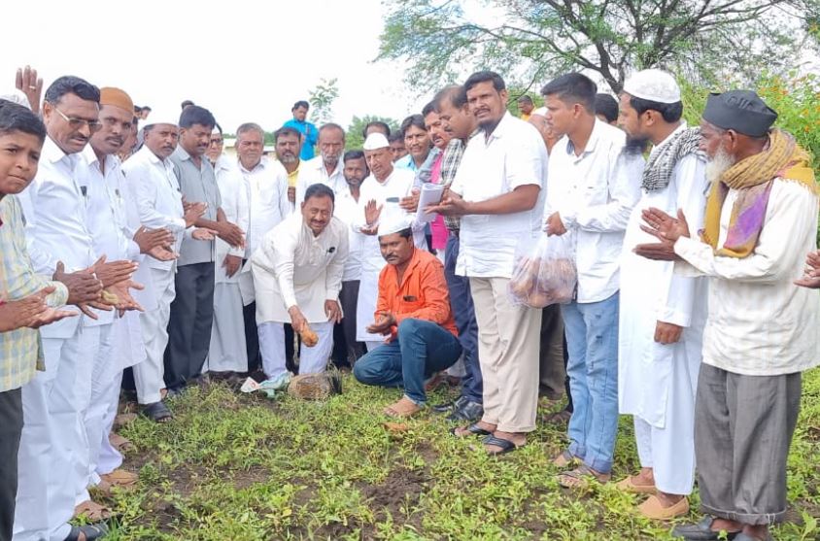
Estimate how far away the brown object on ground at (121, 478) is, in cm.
409.2
